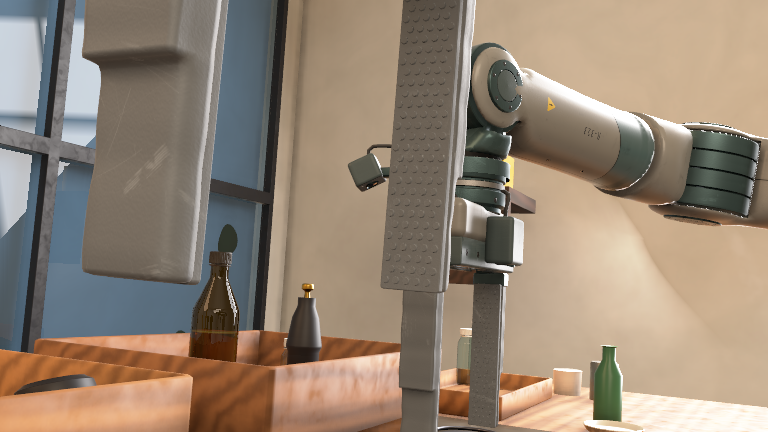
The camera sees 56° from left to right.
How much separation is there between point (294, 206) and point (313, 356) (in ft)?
7.14

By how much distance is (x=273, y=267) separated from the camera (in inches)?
130.17

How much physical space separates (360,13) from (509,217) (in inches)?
117.34

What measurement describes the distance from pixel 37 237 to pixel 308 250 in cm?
140.2

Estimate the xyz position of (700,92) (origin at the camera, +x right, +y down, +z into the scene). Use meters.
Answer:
(1.163, -0.454, 2.672)

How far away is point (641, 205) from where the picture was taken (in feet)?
8.91

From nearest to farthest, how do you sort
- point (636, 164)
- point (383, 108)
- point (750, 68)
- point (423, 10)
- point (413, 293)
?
point (423, 10)
point (413, 293)
point (636, 164)
point (750, 68)
point (383, 108)

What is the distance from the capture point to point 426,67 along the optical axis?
0.904ft

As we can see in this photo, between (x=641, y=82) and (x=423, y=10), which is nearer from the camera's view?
(x=423, y=10)

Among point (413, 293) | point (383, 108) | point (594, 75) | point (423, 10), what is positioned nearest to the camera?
point (423, 10)

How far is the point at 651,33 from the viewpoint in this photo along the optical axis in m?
2.77

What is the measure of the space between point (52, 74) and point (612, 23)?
202.7cm

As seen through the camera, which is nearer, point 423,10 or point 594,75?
point 423,10

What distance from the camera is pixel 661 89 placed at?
107.64 inches

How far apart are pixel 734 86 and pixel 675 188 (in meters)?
2.18

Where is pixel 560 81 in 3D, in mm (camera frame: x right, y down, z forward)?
(706, -538, 2909)

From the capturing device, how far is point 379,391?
1173mm

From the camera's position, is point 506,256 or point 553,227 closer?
point 506,256

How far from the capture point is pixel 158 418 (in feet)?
2.67

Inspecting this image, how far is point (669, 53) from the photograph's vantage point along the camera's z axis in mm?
2737

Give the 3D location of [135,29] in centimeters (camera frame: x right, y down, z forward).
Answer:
(-4.9, -3.7, 14.3)

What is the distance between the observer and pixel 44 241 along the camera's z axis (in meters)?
2.11

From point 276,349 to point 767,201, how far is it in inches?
43.04
